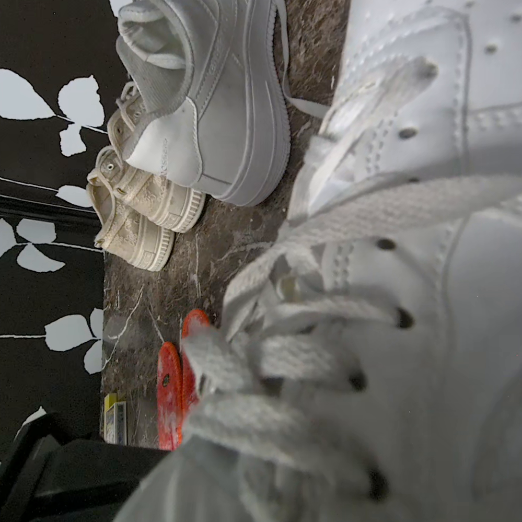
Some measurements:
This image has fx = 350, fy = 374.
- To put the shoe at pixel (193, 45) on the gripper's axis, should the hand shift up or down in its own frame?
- up
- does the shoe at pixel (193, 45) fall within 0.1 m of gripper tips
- no
